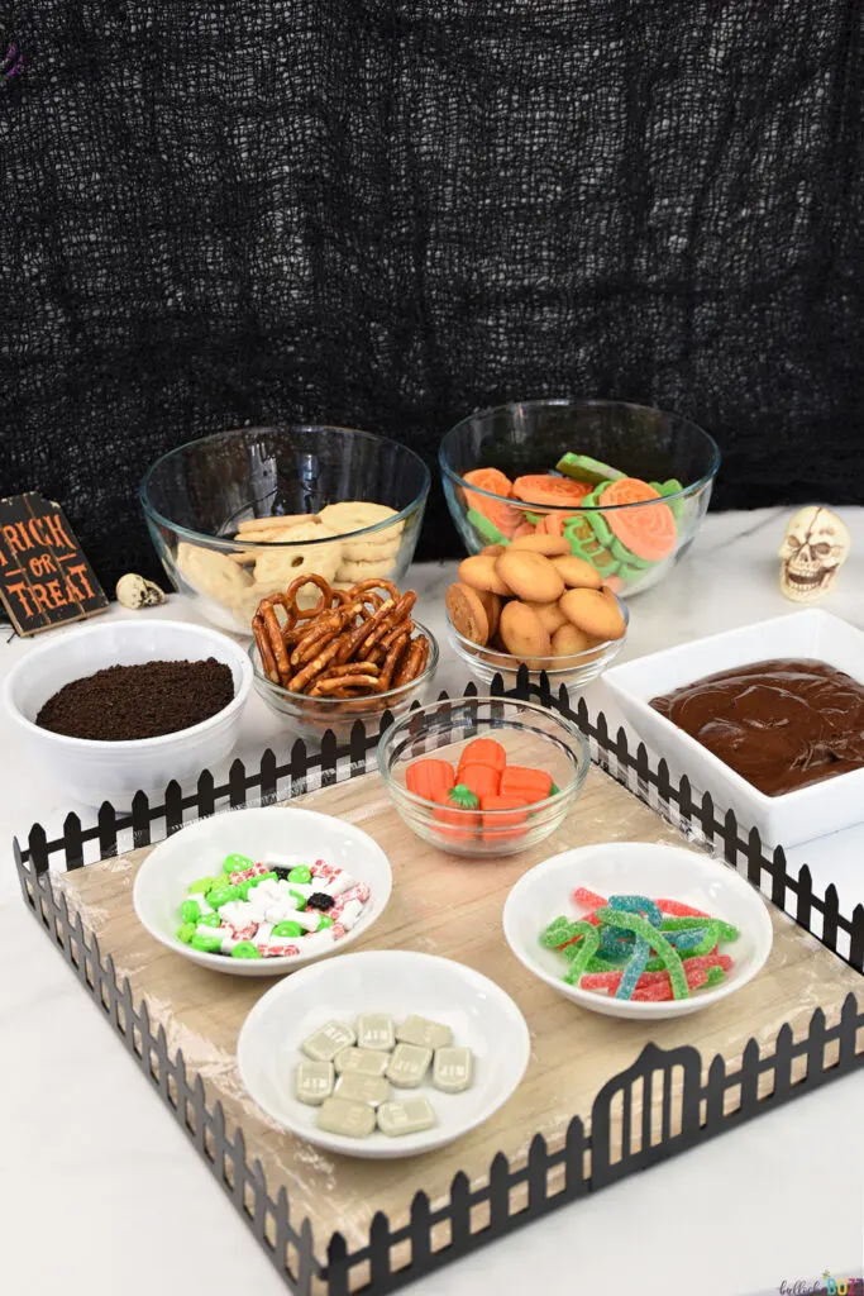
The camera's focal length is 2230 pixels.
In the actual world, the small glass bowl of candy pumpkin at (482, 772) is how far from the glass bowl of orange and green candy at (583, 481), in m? ~0.34 m
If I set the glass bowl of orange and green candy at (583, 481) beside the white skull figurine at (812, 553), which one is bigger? The glass bowl of orange and green candy
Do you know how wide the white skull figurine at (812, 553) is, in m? ~0.04 m
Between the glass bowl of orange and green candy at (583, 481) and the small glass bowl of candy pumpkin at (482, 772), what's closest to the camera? The small glass bowl of candy pumpkin
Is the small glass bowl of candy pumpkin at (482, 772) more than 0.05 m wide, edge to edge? Yes
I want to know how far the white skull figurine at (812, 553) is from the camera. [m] ~1.45 m
